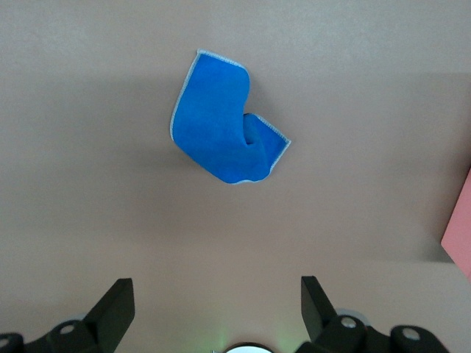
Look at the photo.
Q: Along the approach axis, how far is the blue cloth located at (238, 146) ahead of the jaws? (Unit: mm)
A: 232
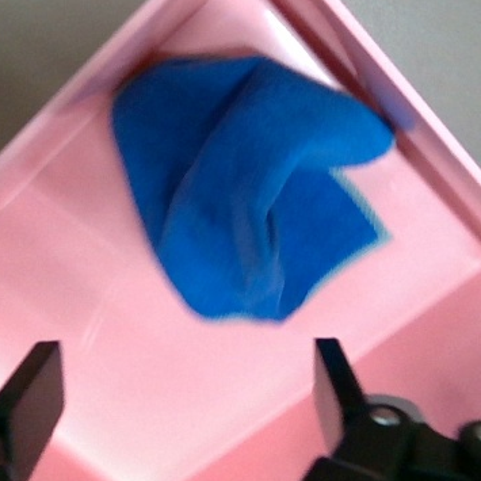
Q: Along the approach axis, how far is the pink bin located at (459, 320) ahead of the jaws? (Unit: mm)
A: 125
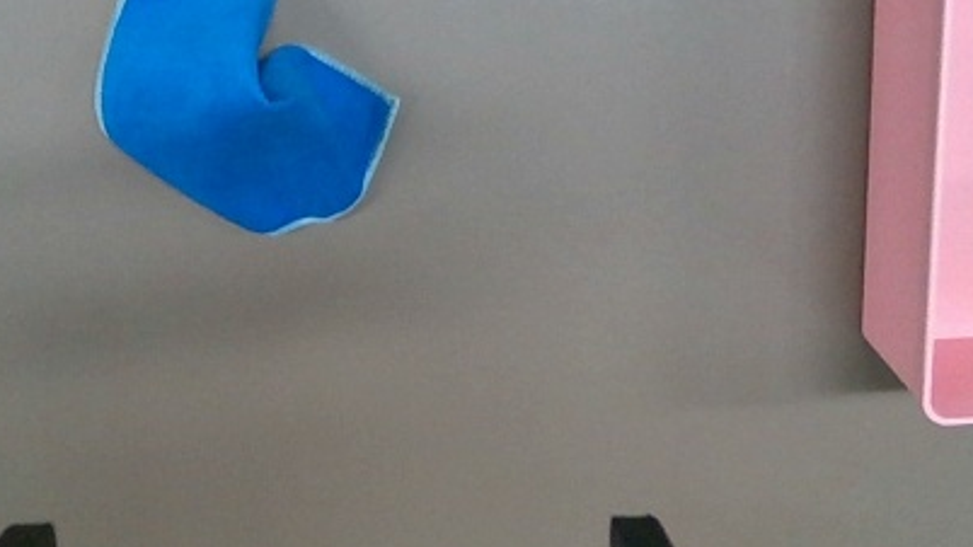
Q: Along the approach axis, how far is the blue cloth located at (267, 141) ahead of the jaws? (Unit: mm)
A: 386
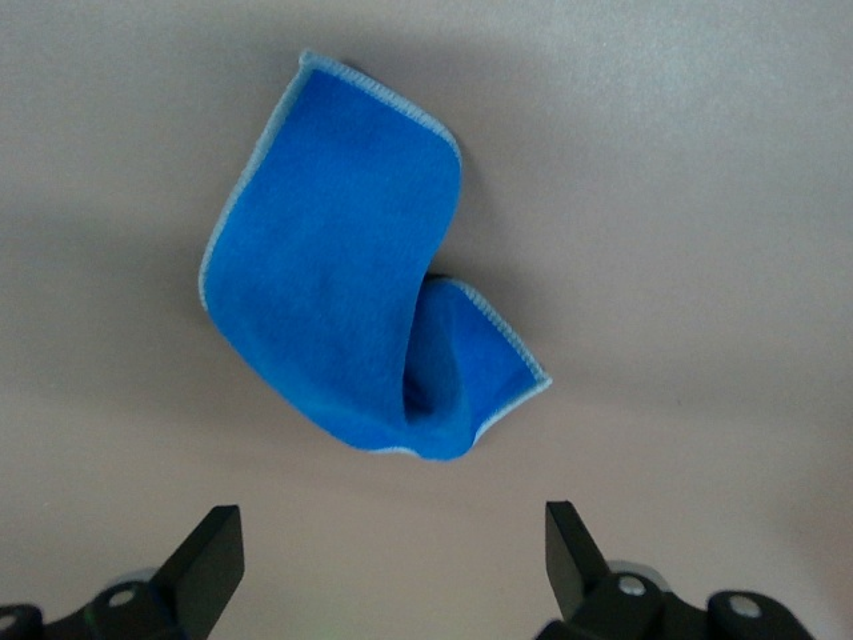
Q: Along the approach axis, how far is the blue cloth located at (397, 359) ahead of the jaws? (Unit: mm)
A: 43
